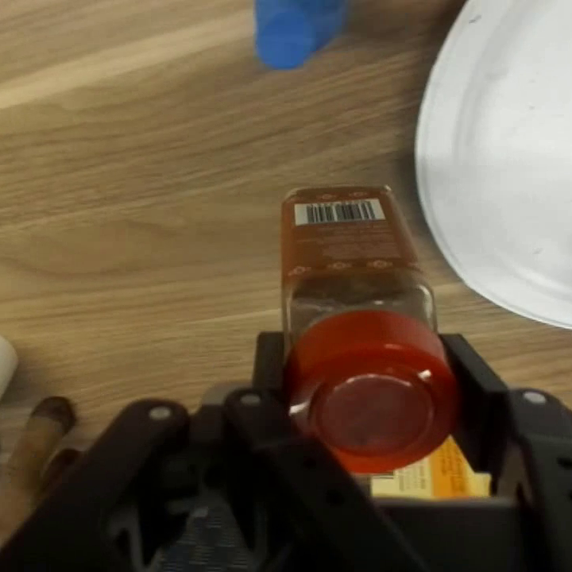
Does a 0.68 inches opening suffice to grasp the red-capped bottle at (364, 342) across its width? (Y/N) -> N.
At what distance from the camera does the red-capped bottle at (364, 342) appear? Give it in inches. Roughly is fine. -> 5 inches.
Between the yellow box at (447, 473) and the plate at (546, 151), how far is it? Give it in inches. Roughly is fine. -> 7 inches.
